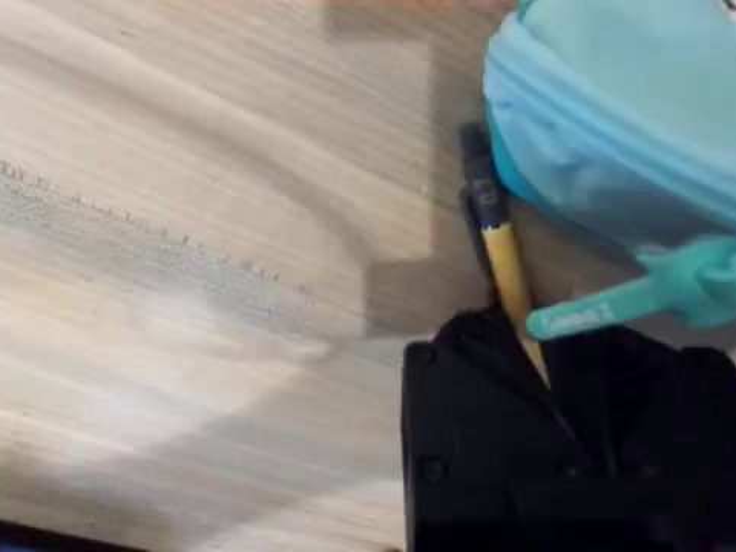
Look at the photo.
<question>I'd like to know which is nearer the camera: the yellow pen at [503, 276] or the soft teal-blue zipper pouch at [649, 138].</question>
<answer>soft teal-blue zipper pouch</answer>
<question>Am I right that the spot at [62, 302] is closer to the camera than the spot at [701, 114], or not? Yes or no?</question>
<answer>No</answer>
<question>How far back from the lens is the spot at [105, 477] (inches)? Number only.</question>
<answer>9.0</answer>
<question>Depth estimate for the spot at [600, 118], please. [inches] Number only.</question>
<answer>4.1</answer>
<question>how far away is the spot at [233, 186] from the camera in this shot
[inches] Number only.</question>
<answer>6.9</answer>
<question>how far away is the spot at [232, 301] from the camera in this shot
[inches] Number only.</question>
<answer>7.6</answer>
